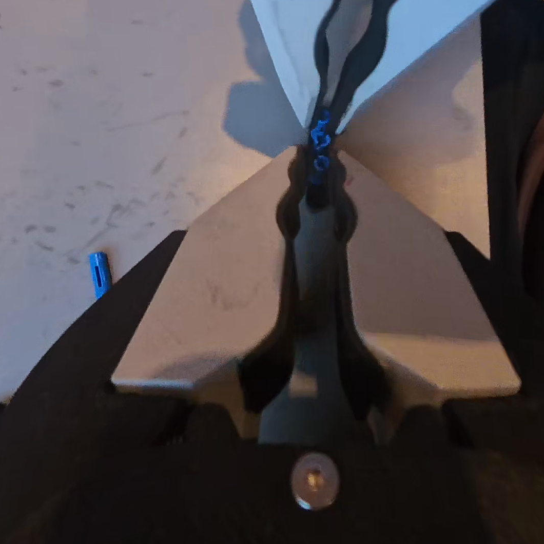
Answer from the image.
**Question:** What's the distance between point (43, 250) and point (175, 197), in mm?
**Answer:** Around 46 mm, point to point.

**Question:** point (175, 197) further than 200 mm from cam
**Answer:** nope

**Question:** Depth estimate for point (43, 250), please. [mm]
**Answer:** The camera is 149 mm from point (43, 250).

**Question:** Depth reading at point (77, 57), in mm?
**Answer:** About 152 mm.

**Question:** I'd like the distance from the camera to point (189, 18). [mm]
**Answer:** Approximately 152 mm.

